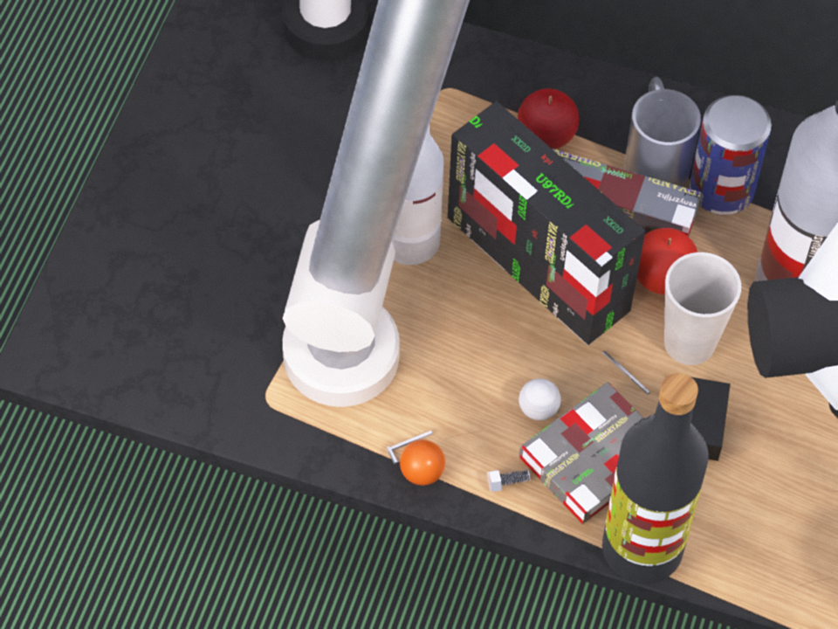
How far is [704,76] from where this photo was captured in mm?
2713

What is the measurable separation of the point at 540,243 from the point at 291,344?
0.842 ft

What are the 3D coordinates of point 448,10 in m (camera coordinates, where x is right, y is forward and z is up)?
(0.022, 1.722, 0.225)

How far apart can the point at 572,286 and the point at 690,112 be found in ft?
0.78

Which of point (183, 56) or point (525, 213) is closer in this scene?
point (525, 213)

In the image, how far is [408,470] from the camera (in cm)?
216.2

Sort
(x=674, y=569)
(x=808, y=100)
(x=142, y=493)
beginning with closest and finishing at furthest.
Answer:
(x=674, y=569) → (x=808, y=100) → (x=142, y=493)

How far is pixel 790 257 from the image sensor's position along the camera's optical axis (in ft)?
7.23

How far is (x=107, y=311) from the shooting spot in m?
2.28

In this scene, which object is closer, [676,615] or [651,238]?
[651,238]

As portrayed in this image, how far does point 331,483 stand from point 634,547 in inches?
11.79

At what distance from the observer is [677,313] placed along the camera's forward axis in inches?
85.68

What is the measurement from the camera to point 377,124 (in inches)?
73.09

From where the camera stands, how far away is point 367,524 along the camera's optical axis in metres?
2.90

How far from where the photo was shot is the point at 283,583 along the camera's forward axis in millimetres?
2858

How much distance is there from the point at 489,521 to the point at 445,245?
1.008ft

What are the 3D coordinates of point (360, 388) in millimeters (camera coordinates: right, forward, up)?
(-55, 2204, -70)
